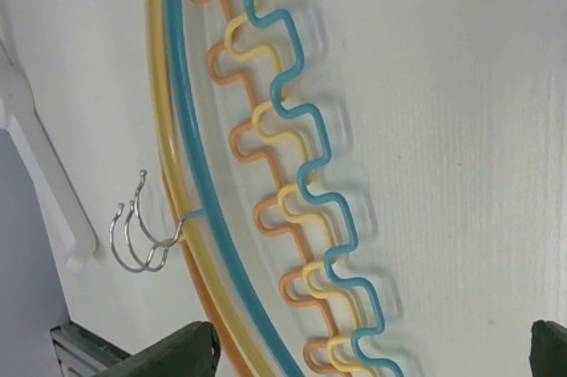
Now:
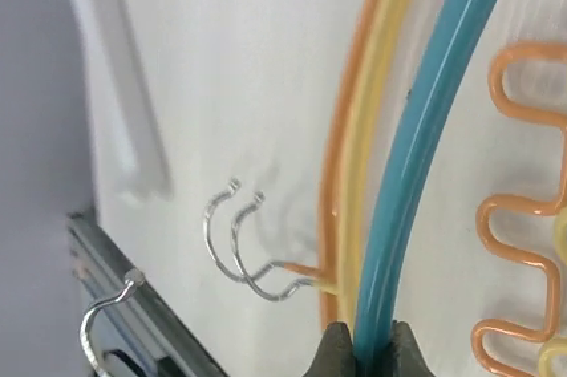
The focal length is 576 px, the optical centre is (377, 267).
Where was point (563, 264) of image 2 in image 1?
[269, 146]
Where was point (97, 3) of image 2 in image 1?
[30, 141]
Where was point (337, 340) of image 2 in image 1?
on the gripper
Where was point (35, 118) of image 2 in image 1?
[9, 254]
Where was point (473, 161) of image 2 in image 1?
[219, 118]
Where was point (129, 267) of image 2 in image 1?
[96, 342]
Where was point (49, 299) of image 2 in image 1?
out of view
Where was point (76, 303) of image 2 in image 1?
out of view
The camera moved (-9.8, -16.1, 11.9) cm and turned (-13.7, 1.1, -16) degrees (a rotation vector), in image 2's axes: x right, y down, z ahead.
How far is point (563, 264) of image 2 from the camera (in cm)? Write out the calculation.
In image 1: (269, 146)
Lens distortion: small
Without the rotation = (269, 146) rotated by (13.7, -1.1, 16) degrees = (309, -38)
Parallax in y = -38 - 264 = -302 px
Pixels from centre = -38 - 267 = -305 px
Depth = (focal length * move down - pixels from centre * move ahead) / parallax = (576 * (-16.1) - (-305) * 11.9) / (-302) = (-9273.6 - (-3629.5)) / (-302) = -5644.1 / (-302) = 18.7 cm
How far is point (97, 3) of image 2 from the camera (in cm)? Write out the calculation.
In image 1: (30, 141)
Lens distortion: small
Without the rotation = (30, 141) rotated by (13.7, -1.1, 16) degrees = (50, -124)
Parallax in y = -124 - 3 = -127 px
Pixels from centre = -124 - 267 = -391 px
Depth = (focal length * move down - pixels from centre * move ahead) / parallax = (576 * (-16.1) - (-391) * 11.9) / (-127) = (-9273.6 - (-4652.9)) / (-127) = -4620.7 / (-127) = 36.4 cm
